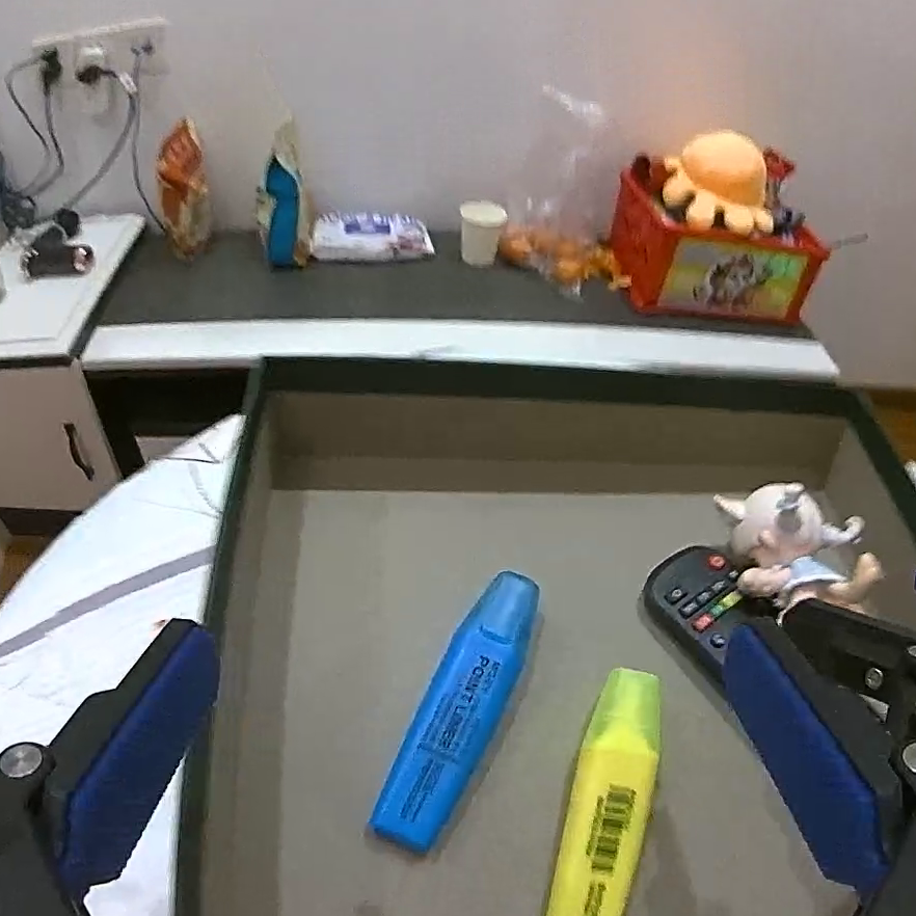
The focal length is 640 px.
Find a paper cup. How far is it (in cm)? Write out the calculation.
Location: (484, 233)
Edges: (483, 200), (483, 266)
Span in pixels = 266 − 200 = 66 px
Real span ≈ 10.8 cm
Distance = focal length × real span ÷ span in pixels = 640 × 10.8 ÷ 66 = 104.7 cm
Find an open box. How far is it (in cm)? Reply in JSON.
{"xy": [742, 394], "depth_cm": 27.0}
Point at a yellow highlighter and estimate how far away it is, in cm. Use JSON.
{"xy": [603, 816], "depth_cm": 16.9}
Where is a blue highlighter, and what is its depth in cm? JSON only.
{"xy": [458, 712], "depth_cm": 19.1}
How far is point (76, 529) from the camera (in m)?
0.243
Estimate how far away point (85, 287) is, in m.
0.816
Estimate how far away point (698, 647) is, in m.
0.220
